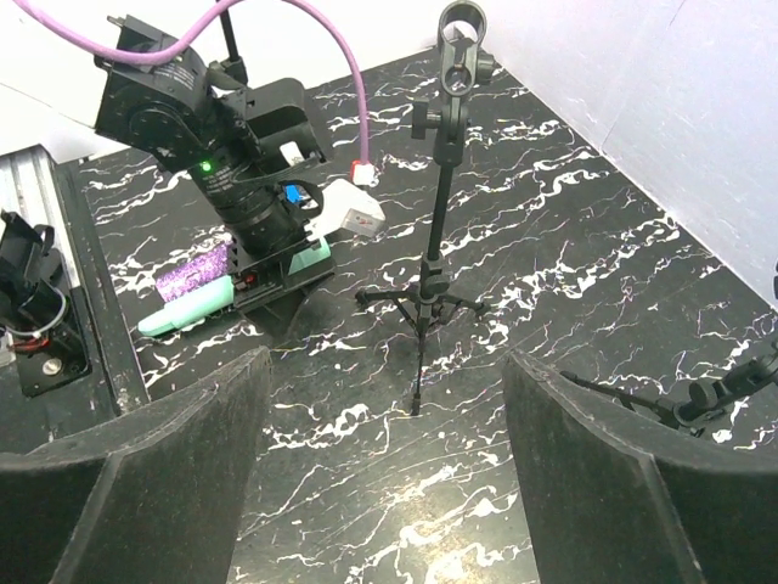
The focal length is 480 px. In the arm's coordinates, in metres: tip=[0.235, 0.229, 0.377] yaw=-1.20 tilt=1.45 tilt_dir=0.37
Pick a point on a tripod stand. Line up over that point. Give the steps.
Tripod stand: at (466, 67)
Spot straight below the gripper: (382, 529)
Gap right in the image ≈ 0.048 m
Gap up in the image ≈ 0.206 m
Image right, in the arm's axes = (cos(yaw), sin(yaw)) = (cos(-1.20), sin(-1.20)) = (0.362, -0.932)
Image up, in the arm's axes = (-sin(yaw), cos(yaw)) = (0.932, 0.362)
Move = gap right · image right + gap up · image up = 0.048 · (0.362, -0.932) + 0.206 · (0.932, 0.362) = (0.209, 0.030) m
Goal = tip + move = (0.235, 0.229) + (0.209, 0.030) = (0.444, 0.259) m
Length of the move = √(0.209² + 0.030²) = 0.211 m
Lined up before the move (within 0.02 m)? 0.211 ≥ 0.02, so no
